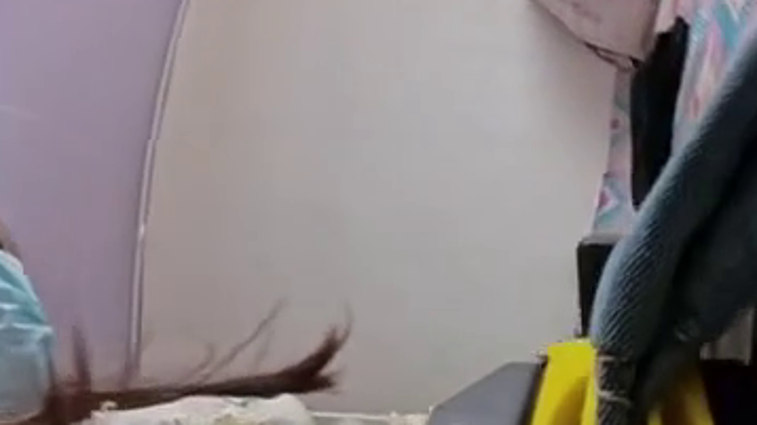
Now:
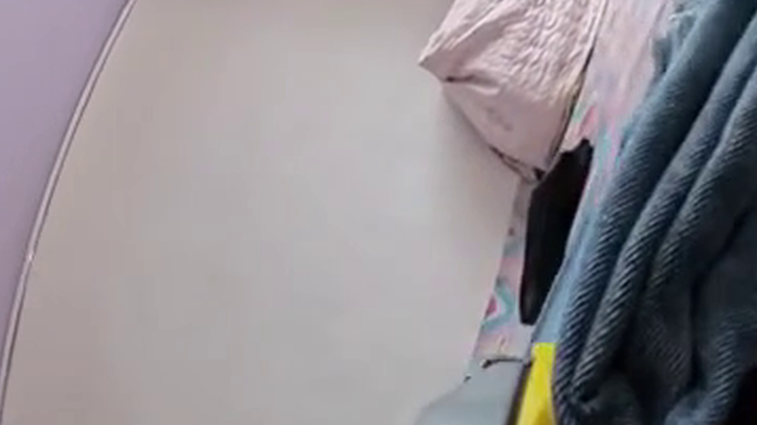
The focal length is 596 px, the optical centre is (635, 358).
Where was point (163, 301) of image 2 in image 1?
[277, 236]
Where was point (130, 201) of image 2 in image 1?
[229, 148]
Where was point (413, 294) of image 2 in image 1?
[521, 196]
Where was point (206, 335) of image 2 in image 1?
[323, 261]
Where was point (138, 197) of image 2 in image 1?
[237, 142]
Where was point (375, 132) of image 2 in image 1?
[462, 42]
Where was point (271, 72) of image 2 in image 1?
[349, 1]
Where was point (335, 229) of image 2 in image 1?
[436, 142]
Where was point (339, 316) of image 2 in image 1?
[451, 226]
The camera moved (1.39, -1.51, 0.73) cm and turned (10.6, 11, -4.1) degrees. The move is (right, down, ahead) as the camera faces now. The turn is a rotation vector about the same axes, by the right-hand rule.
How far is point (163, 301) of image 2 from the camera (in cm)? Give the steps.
Match in image 1: (277, 236)
Lens distortion: too large to triangulate
Depth ≈ 196.8 cm
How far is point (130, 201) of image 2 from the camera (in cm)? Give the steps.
Match in image 1: (229, 148)
Lens distortion: too large to triangulate
Depth ≈ 191.2 cm
